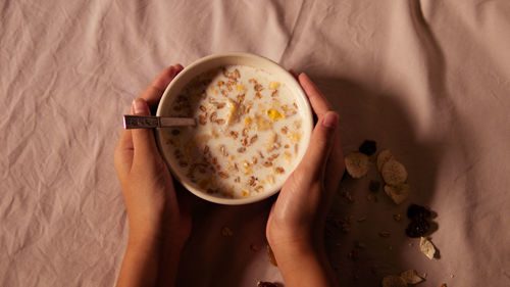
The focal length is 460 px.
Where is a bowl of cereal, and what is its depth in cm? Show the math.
Position in the image: (234, 127)
Endpoints: (189, 190), (281, 67)
Span in the image = √((281 − 189)² + (190 − 67)²) = 154 px
Real span ≈ 14.1 cm
Depth = focal length × real span / span in the image = 460 × 14.1 / 154 = 42.1 cm
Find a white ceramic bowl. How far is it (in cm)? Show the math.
Position in the image: (217, 63)
Endpoints: (172, 172), (281, 67)
Span in the image = √((281 − 172)² + (172 − 67)²) = 151 px
Real span ≈ 13.8 cm
Depth = focal length × real span / span in the image = 460 × 13.8 / 151 = 42.0 cm
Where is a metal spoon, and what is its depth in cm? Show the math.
Position in the image: (155, 122)
Endpoints: (123, 122), (196, 122)
Span in the image = 196 − 123 = 73 px
Real span ≈ 6.1 cm
Depth = focal length × real span / span in the image = 460 × 6.1 / 73 = 38.4 cm
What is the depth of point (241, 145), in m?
0.417
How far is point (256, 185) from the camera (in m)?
0.412
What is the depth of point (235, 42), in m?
0.497
